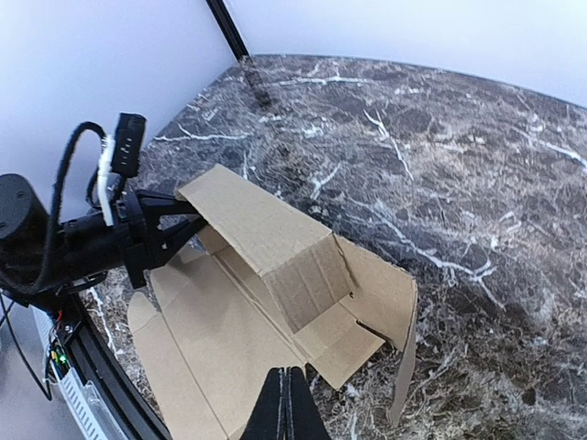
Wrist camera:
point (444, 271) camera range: 30 centimeters
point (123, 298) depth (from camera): 43 centimeters
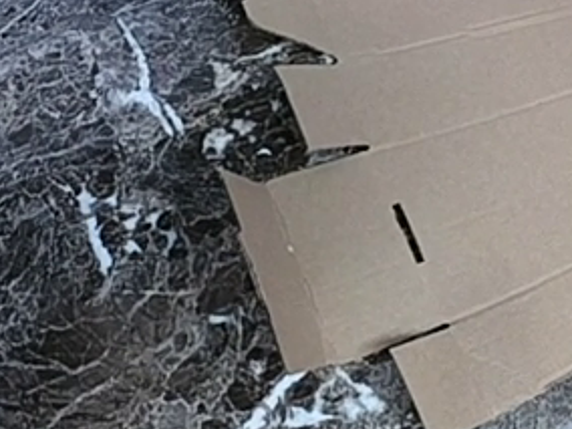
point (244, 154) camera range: 32 centimeters
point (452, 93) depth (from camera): 35 centimeters
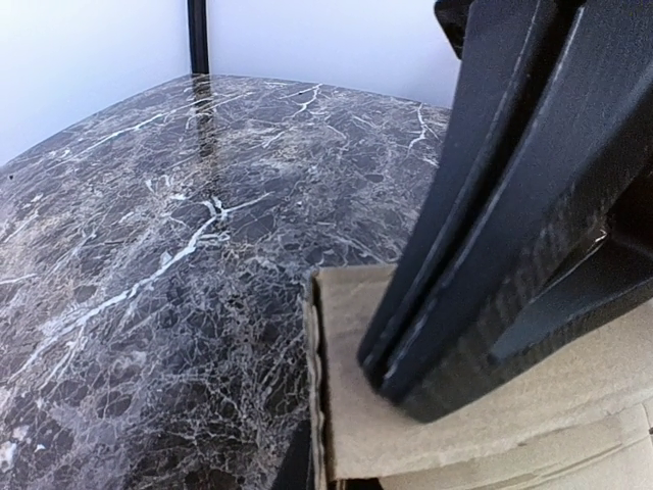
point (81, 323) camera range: 17 centimeters
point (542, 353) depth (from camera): 5 centimeters
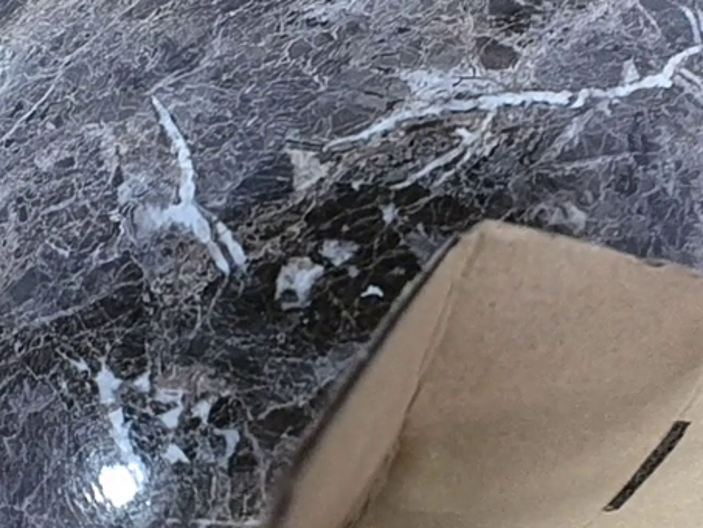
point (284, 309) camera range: 16 centimeters
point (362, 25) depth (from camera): 18 centimeters
